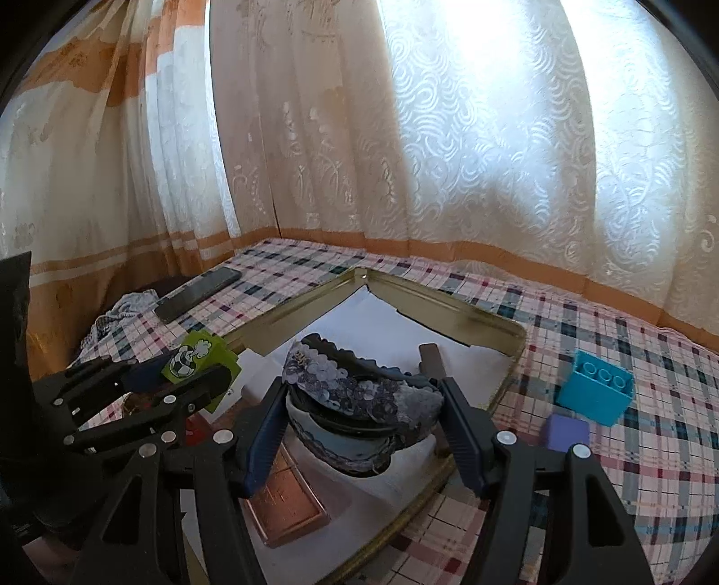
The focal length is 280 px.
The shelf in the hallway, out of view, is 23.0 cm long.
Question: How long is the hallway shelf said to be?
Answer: The hallway shelf is said to be 23.0 cm long.

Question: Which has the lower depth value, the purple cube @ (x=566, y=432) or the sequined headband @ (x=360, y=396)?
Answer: The sequined headband

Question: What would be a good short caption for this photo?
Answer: Gripper at work over a plaid-covered table

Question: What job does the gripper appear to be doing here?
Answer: It seems to be picking up an item from the tray or placing one in it.

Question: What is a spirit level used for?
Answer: A spirit level is used to check whether a surface is perfectly horizontal or vertical.

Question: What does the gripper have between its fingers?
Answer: It has a dark band covered in greyish, shiny decorations.

